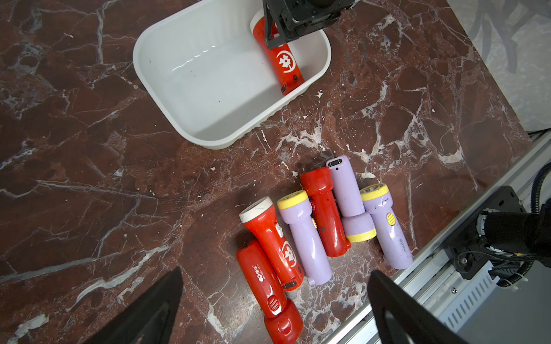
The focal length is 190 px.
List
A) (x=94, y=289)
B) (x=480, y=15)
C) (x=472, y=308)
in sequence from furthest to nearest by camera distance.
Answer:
1. (x=480, y=15)
2. (x=472, y=308)
3. (x=94, y=289)

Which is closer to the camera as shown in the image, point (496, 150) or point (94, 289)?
point (94, 289)

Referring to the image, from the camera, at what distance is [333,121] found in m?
0.34

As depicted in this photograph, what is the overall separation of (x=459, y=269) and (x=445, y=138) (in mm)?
227

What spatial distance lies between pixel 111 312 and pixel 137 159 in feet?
0.60

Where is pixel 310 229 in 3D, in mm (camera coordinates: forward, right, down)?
(269, 51, 76)

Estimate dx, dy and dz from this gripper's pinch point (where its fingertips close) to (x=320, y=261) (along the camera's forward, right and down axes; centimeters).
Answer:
(17.1, 6.4, 6.6)

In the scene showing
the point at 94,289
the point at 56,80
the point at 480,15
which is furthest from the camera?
the point at 480,15

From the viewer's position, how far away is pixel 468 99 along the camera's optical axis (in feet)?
1.34

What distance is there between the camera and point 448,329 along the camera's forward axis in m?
0.06

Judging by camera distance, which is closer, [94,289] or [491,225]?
[94,289]

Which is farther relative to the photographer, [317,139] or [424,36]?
[424,36]

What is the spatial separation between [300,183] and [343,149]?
0.10 meters

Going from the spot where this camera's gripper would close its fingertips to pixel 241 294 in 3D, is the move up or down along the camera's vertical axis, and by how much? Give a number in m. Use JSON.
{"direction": "down", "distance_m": 0.112}

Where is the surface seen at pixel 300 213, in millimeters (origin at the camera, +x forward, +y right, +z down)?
(261, 36, 53)

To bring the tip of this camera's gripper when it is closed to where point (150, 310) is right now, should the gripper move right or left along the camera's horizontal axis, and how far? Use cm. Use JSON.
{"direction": "left", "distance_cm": 4.7}

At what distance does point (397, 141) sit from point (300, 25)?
26.8cm

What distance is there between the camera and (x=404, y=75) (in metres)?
0.39

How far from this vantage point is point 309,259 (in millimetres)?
265

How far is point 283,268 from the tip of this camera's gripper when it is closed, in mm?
172

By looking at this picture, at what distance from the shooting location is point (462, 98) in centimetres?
40.7

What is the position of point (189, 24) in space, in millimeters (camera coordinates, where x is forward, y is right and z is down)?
(260, -114, -186)

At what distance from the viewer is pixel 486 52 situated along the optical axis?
47.8 centimetres

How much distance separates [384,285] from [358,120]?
31.7cm

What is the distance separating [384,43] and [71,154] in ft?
1.82

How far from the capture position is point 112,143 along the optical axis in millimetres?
267

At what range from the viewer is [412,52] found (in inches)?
15.70
